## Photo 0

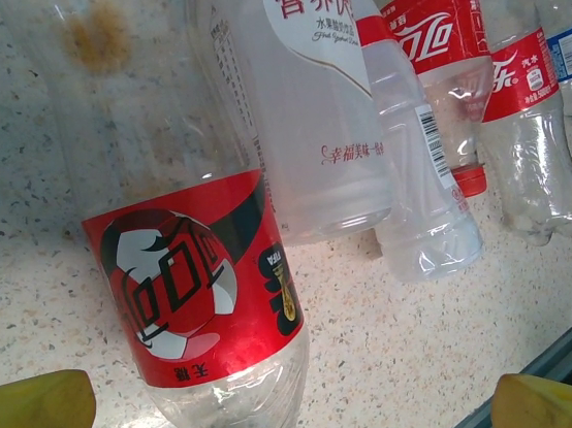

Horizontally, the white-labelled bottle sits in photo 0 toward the right.
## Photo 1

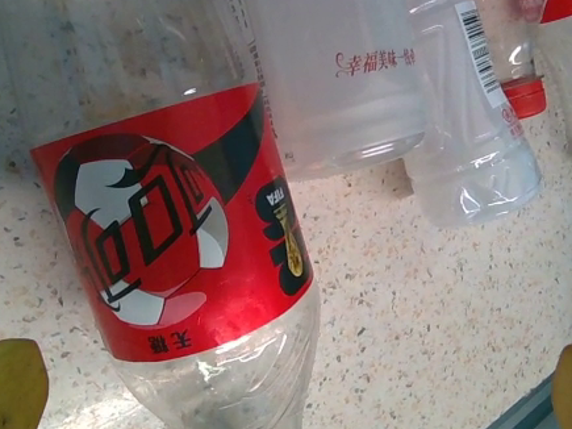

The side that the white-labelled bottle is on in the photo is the right.
